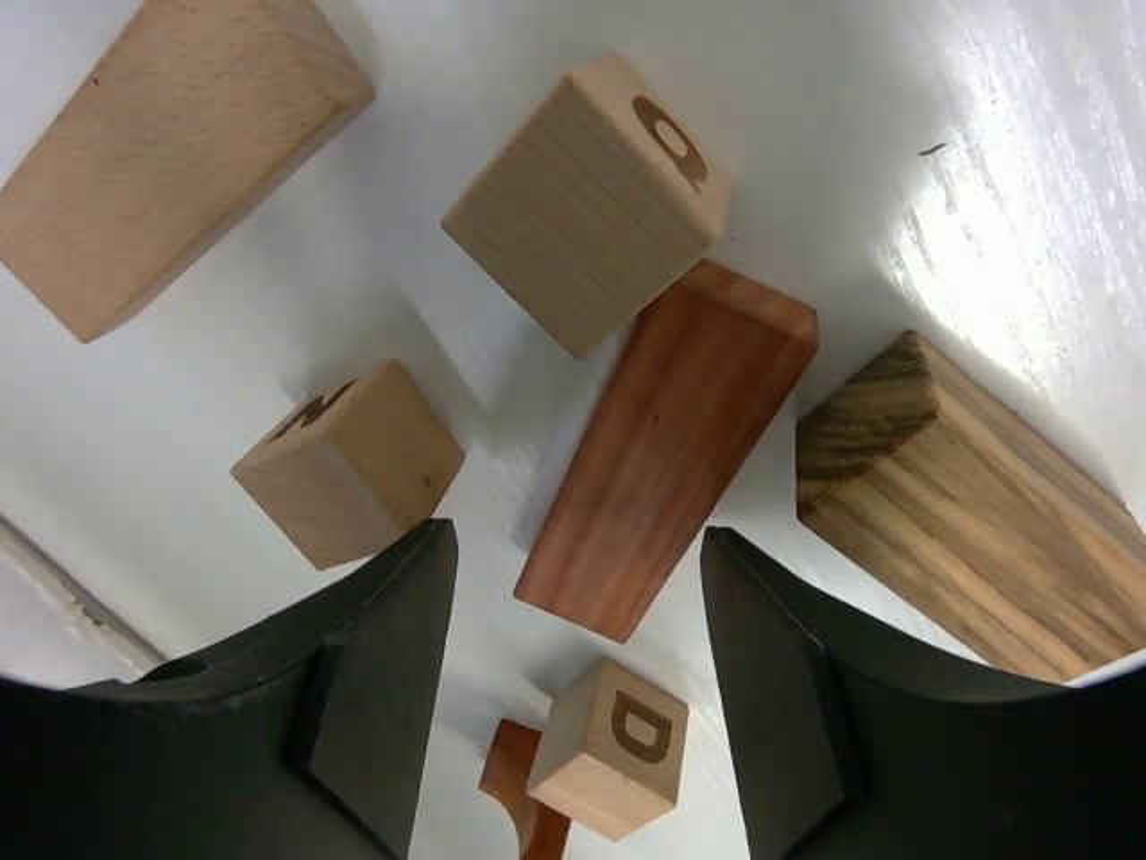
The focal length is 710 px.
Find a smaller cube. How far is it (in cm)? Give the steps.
Location: (350, 463)
Edge pixels: (276, 525), (433, 412)
Apparent size = √((433 - 276)² + (525 - 412)²) = 193 px
Actual size ≈ 4.0 cm
Depth = focal length × actual size / apparent size = 710 × 4.0 / 193 = 14.7 cm
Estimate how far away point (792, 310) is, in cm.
12.3
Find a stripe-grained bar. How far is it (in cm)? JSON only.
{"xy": [974, 538], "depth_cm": 11.1}
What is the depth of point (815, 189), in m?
0.115
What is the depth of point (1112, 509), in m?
0.126
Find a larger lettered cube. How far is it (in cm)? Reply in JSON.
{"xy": [584, 199], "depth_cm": 9.6}
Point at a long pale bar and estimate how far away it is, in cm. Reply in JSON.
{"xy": [171, 153], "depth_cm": 12.4}
